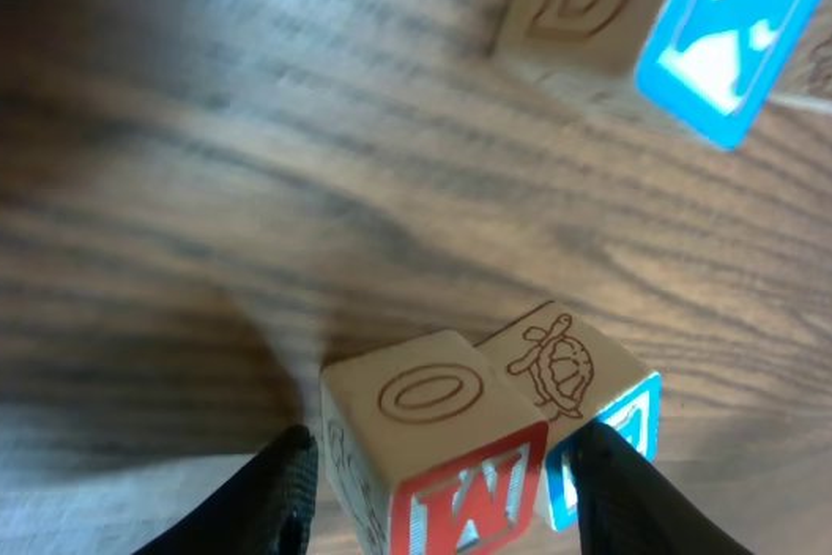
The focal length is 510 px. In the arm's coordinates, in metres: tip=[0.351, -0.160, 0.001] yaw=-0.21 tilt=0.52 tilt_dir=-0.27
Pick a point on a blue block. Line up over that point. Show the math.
Blue block: at (727, 32)
Spot straight below the gripper: (428, 453)
Gap right in the image ≈ 0.038 m
Gap up in the image ≈ 0.071 m
Image right, in the arm's axes = (cos(yaw), sin(yaw)) = (cos(-0.21), sin(-0.21)) = (0.978, -0.208)
Image up, in the arm's axes = (-sin(yaw), cos(yaw)) = (0.208, 0.978)
Move = gap right × image right + gap up × image up = 0.038 × (0.978, -0.208) + 0.071 × (0.208, 0.978) = (0.052, 0.062) m
Goal = tip + move = (0.351, -0.160) + (0.052, 0.062) = (0.403, -0.098) m
Distance to move = √(0.052² + 0.062²) = 0.081 m
Lined up already (within 0.02 m)? 0.081 ≥ 0.02, so no
